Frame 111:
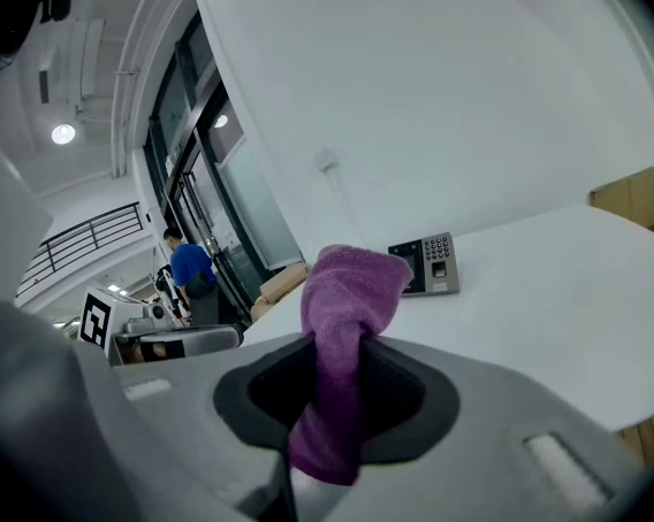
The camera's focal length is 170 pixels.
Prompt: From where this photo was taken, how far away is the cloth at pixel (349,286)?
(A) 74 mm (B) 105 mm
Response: B

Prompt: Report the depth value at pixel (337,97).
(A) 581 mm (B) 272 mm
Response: A

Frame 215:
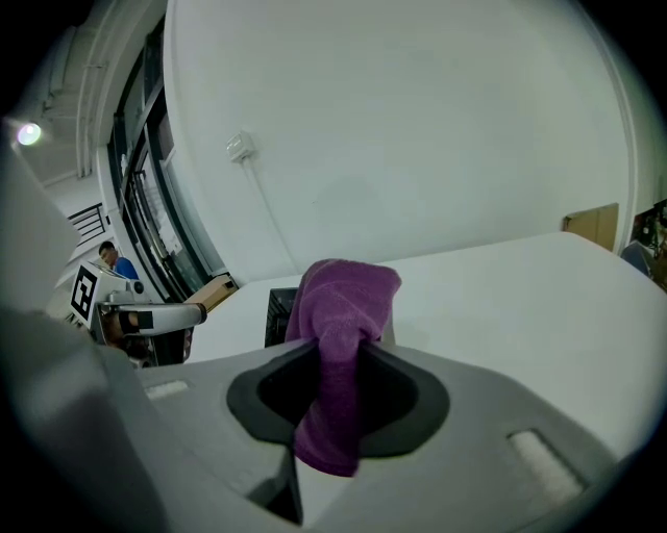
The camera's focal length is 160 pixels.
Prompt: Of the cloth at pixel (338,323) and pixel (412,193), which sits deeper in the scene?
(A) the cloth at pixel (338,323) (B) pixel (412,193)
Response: B

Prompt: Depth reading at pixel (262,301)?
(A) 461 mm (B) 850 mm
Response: A

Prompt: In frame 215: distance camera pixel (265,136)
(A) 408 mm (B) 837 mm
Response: A

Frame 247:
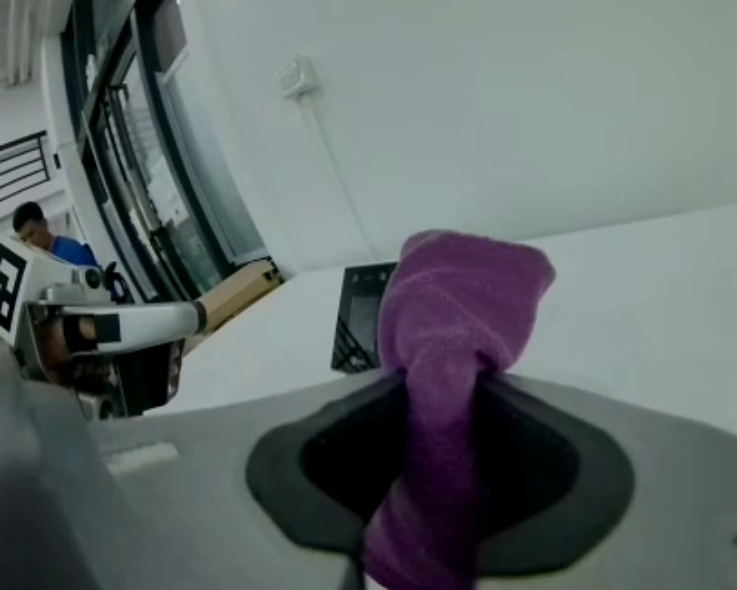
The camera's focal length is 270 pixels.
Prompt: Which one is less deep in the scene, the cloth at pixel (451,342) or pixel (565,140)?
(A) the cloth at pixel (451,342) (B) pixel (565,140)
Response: A

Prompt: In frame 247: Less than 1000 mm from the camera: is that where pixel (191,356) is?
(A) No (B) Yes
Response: B

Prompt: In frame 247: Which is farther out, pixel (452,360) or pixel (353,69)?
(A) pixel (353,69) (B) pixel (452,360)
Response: A

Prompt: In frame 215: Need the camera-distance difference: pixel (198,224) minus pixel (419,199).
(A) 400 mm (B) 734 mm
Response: B

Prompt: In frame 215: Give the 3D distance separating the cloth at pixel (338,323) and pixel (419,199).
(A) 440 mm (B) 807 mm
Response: A

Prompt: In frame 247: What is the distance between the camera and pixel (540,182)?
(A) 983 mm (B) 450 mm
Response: B

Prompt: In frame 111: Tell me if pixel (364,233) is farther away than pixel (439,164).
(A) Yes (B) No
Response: A

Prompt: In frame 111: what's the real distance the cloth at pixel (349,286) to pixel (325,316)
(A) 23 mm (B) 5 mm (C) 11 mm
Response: A

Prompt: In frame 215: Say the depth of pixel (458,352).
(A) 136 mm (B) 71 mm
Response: A

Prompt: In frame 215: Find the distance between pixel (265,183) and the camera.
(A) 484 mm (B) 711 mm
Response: A

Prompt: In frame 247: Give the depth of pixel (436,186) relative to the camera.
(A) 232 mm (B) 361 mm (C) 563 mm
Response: C

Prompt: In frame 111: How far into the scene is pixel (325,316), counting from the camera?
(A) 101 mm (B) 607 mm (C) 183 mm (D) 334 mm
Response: A

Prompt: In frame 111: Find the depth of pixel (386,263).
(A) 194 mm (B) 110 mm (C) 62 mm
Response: B

